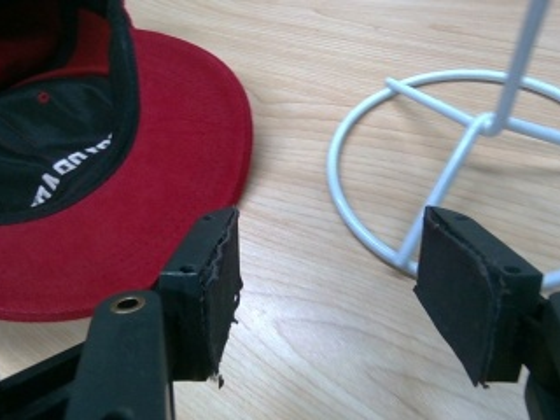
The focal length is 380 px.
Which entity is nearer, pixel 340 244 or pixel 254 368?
pixel 254 368

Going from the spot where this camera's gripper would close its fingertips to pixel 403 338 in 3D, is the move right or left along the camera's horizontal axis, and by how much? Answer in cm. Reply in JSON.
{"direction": "right", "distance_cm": 3.2}

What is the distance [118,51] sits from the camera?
0.238m

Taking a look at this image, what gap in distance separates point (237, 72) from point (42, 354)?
0.195 m

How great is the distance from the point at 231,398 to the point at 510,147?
166mm

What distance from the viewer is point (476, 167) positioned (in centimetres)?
17.5

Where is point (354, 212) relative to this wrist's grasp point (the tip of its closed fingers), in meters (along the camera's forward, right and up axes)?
(0.062, 0.021, 0.007)

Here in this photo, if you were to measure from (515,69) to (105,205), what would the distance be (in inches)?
7.34

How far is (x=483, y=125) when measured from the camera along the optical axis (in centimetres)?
15.0

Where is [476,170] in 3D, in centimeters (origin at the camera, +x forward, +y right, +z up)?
(17.4, 9.2, 1.8)

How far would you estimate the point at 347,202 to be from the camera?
178mm

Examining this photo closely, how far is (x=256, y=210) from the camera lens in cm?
18.7

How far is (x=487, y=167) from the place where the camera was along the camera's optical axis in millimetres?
174

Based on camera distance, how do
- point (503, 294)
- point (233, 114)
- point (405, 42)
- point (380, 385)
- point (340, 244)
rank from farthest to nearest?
1. point (405, 42)
2. point (233, 114)
3. point (340, 244)
4. point (380, 385)
5. point (503, 294)

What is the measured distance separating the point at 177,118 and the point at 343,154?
93 mm

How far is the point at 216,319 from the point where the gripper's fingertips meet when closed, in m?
0.044

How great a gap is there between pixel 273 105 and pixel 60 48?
0.177 m

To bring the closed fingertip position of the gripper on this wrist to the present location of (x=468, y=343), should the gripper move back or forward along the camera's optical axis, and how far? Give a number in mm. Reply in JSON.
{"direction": "back", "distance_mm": 38}

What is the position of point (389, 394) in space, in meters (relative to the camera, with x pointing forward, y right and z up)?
(0.128, 0.038, -0.064)

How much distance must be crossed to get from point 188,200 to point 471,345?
0.480 feet

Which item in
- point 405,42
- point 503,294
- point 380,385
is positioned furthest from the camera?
point 405,42

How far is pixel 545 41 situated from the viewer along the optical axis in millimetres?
217

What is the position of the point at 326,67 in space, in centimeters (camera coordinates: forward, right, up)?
(24.3, 3.0, 9.2)

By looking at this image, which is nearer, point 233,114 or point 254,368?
point 254,368

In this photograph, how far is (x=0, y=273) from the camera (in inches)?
6.29

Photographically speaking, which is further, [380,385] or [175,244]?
[175,244]

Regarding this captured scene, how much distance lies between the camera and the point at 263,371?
0.142 m
